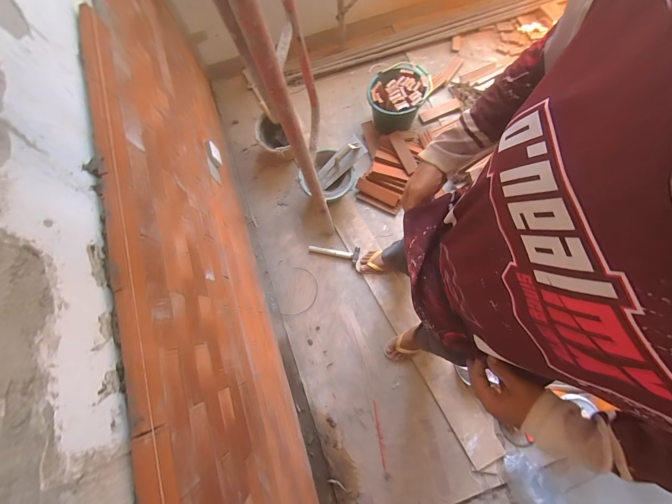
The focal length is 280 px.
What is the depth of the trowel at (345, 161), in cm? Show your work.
Edges: (361, 142), (320, 183)
Physical size parallel to the image plane ≈ 28.3 cm
Size in pixels = √((361 − 320)² + (183 − 142)²) = 58 px
Depth = focal length × physical size / size in pixels = 280 × 28.3 / 58 = 136.6 cm
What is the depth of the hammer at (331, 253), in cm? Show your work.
Edges: (308, 251), (359, 252)
Physical size parallel to the image plane ≈ 25.9 cm
Size in pixels = √((359 − 308)² + (252 − 251)²) = 51 px
Depth = focal length × physical size / size in pixels = 280 × 25.9 / 51 = 142.2 cm
